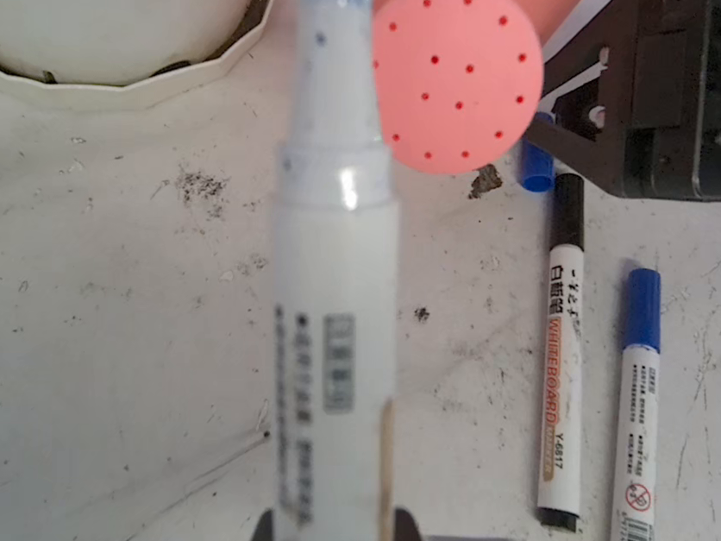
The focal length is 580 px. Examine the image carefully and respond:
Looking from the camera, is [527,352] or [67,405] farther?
[527,352]

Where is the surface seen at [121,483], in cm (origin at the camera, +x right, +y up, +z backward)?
(-7.6, -6.2, -18.8)

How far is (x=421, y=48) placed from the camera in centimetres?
16.9

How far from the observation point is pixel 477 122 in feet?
0.59

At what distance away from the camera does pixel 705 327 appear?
27.4 cm

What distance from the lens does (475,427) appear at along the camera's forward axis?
0.747 feet

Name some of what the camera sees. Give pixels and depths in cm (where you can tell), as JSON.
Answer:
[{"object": "blue-ended pen", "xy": [636, 468], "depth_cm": 22.7}, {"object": "black-ended pen", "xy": [563, 360], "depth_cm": 23.3}, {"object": "uncapped white pen", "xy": [335, 261]}]

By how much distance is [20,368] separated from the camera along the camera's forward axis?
0.19m

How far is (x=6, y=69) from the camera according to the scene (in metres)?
0.21

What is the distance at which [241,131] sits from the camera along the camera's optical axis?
0.24m

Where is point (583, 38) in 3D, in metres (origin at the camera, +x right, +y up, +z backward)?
(0.082, 0.081, -0.212)

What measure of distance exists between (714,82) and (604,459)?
13.8cm

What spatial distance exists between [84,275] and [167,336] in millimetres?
36

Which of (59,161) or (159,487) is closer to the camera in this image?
(159,487)

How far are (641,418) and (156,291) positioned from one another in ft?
0.62

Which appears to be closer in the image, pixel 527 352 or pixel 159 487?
pixel 159 487

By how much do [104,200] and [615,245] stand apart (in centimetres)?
22.2

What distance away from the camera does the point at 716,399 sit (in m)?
0.26
